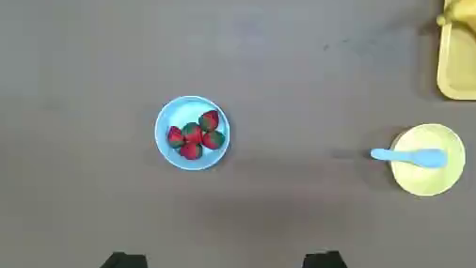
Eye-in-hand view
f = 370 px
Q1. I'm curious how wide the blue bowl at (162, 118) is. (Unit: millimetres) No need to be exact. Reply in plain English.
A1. I'd say 121 millimetres.

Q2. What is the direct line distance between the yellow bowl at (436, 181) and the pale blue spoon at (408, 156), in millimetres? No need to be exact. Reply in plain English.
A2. About 69 millimetres, straight-line.

